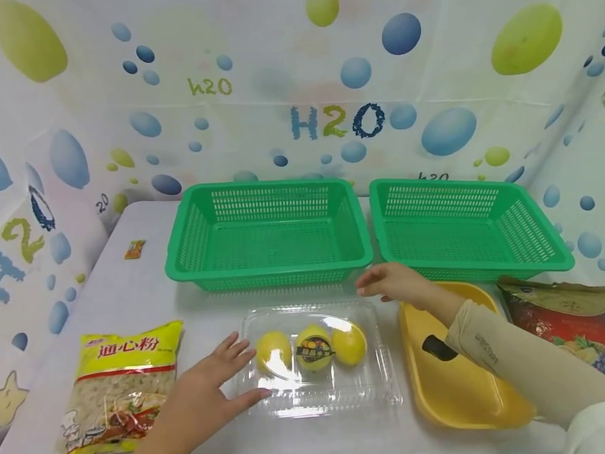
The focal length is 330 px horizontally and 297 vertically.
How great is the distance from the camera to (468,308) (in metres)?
0.38

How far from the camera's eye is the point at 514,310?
567 mm

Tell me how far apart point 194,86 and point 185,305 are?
17.72 inches

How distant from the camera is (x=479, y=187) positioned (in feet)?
2.44

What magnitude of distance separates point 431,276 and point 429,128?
363mm

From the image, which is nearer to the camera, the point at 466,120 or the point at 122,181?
the point at 466,120

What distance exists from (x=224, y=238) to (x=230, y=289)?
0.466ft

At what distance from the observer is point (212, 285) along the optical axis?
2.050 feet

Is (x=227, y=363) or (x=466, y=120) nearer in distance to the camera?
(x=227, y=363)

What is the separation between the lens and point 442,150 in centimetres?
76.9

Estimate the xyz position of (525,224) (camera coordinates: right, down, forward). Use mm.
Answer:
(472, -5, 671)

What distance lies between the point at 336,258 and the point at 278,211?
0.704ft

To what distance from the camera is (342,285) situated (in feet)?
2.05

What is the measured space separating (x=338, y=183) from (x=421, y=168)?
241 mm

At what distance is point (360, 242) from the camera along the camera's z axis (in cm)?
59.8

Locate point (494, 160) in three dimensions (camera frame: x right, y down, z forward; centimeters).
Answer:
(46.6, -17.9, 77.5)

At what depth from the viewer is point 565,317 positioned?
540 mm

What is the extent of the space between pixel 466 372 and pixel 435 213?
1.332 ft

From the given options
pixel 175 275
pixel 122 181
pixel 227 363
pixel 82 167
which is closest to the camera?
pixel 227 363

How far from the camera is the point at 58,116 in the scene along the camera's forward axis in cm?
65.0

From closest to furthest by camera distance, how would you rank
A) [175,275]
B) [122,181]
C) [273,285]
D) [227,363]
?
[227,363]
[175,275]
[273,285]
[122,181]

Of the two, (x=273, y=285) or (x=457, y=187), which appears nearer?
(x=273, y=285)

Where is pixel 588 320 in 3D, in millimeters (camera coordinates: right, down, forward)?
(492, 178, 538)
